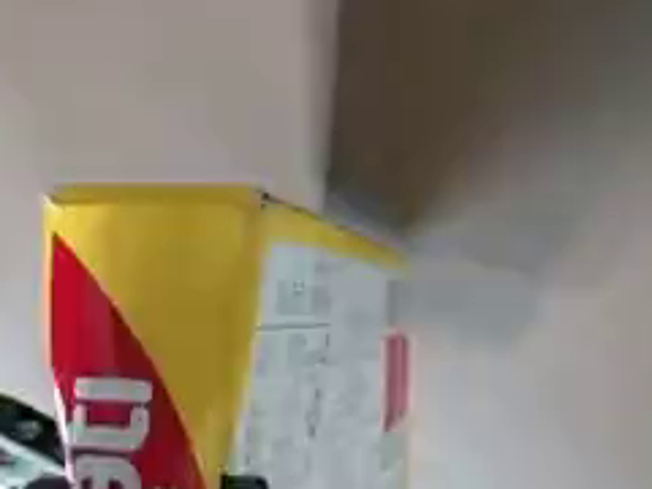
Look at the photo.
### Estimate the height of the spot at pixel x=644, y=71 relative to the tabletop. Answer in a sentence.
Measured up from the tabletop, the spot at pixel x=644, y=71 is at 0.0 centimeters.

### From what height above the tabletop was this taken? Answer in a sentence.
The camera is 11.9 centimeters above the tabletop.

